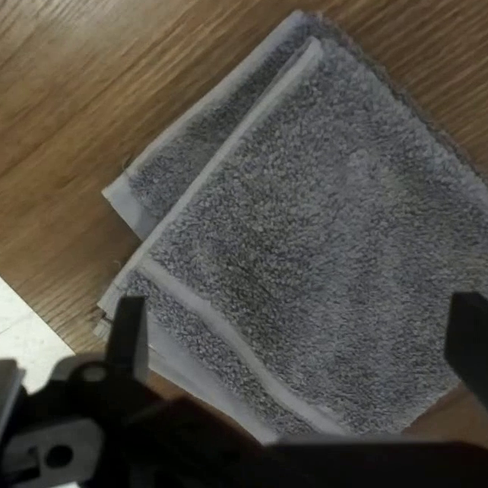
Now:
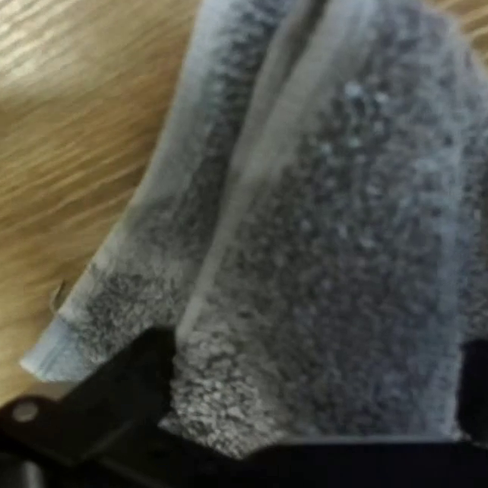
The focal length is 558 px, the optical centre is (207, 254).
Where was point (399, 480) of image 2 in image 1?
on the gripper
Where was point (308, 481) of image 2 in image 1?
on the gripper
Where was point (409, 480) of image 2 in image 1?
on the gripper
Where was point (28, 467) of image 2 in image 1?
on the gripper
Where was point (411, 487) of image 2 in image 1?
on the gripper
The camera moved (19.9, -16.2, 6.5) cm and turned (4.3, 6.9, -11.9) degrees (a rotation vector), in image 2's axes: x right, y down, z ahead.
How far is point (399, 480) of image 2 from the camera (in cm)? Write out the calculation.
Match in image 1: it moves with the camera, so can't triangulate
Depth ≈ 8.7 cm
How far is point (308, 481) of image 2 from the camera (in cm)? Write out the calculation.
Match in image 1: it moves with the camera, so can't triangulate
Depth ≈ 7.7 cm
